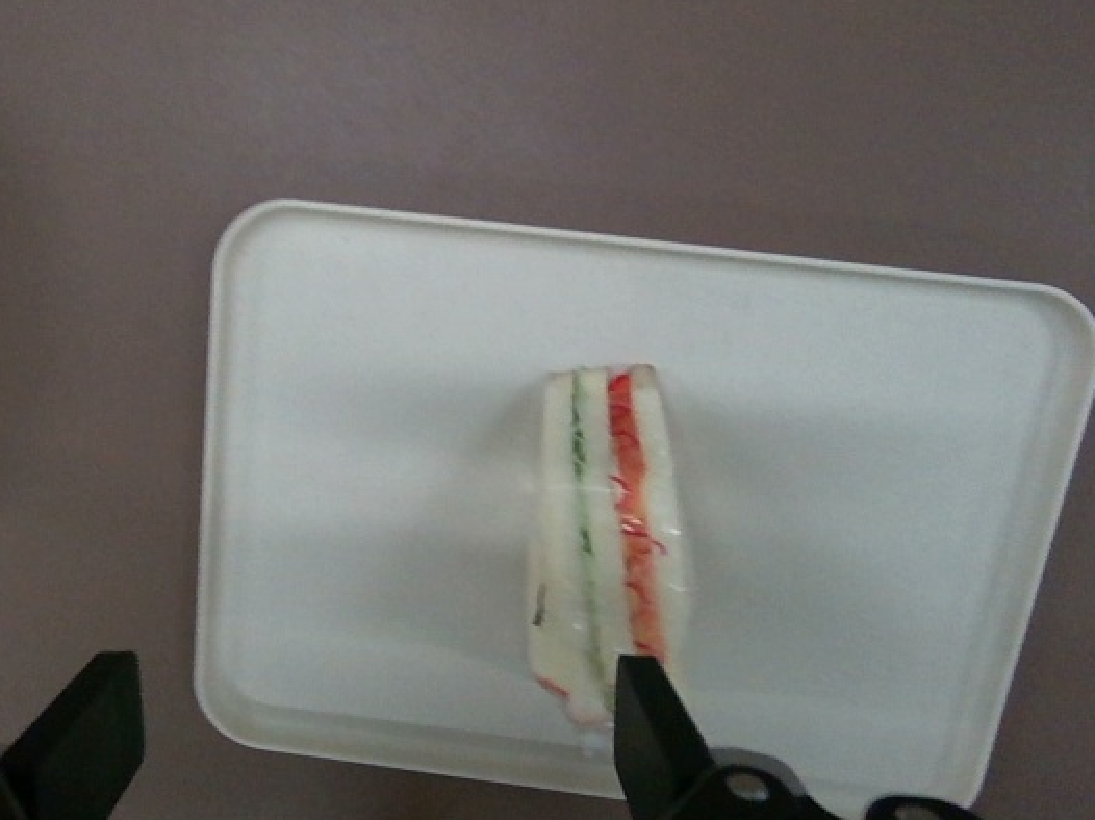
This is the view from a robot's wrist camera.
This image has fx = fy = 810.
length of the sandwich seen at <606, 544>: 15.1 cm
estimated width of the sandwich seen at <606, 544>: 6.2 cm
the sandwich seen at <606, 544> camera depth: 31.2 cm
